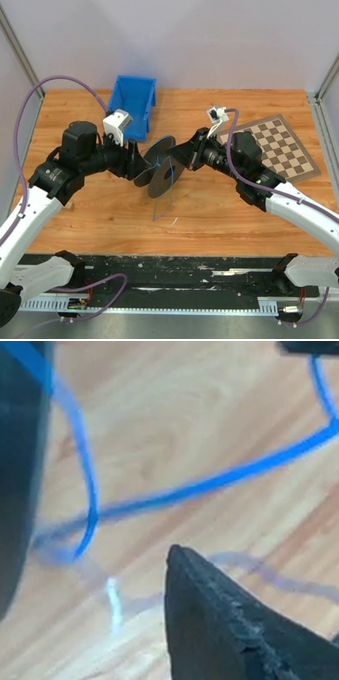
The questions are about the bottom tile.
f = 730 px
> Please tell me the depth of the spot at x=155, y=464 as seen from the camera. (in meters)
0.471 meters.
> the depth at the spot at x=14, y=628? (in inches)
16.4 inches.
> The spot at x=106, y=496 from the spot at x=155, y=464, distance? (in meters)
0.040 meters.
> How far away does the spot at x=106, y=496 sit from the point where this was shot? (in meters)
0.453 meters.
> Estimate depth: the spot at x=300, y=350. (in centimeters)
16.8 centimeters.
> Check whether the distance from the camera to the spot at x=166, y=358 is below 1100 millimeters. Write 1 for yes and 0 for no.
1
